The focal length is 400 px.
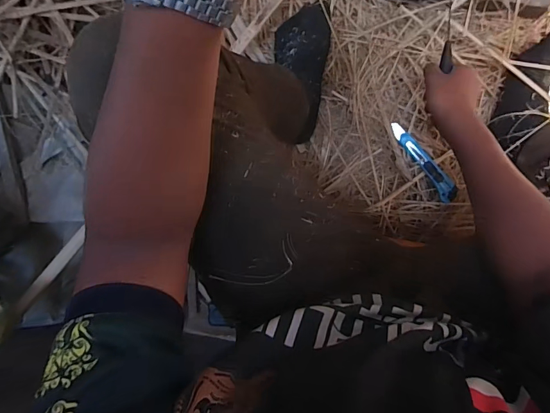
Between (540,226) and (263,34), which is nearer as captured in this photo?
(540,226)

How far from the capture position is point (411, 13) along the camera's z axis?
62.2 cm

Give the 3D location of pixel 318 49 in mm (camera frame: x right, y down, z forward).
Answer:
(78, -271, 680)

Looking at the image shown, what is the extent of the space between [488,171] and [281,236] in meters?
0.246

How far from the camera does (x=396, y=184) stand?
71.3 centimetres

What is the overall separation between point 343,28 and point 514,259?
0.513 meters

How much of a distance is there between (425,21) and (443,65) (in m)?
0.127

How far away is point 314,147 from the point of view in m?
0.775

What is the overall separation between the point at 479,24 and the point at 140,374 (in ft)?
2.258

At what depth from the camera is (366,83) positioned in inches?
26.77

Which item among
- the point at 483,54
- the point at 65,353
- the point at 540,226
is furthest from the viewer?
the point at 483,54

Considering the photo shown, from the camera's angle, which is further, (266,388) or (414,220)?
(414,220)

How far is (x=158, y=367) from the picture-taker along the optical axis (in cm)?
28.0

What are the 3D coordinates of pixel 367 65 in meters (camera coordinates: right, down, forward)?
(0.163, -0.245, 0.678)

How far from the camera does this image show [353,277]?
1.379 feet

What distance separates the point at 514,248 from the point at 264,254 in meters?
0.245

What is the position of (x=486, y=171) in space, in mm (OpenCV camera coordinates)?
(240, -39, 432)

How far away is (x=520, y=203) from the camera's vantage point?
0.387m

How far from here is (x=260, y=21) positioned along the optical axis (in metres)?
0.674

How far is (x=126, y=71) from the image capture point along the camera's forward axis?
0.223 m

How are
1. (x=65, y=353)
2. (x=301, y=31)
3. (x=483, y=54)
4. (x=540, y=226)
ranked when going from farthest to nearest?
(x=301, y=31) > (x=483, y=54) > (x=540, y=226) > (x=65, y=353)

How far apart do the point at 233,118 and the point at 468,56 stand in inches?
19.69

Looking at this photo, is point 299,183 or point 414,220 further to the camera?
point 414,220
